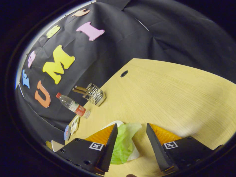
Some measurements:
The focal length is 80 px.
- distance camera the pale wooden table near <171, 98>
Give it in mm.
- ~150 millimeters
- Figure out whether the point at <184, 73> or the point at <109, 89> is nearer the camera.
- The point at <184, 73>
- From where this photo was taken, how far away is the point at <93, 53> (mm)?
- ~625 millimeters
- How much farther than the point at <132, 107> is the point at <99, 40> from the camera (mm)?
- ~360 millimeters
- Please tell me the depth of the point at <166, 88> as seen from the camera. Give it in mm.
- ~179 millimeters
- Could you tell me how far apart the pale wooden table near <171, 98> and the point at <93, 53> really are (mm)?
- ~709 millimeters
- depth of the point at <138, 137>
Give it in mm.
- ~139 millimeters
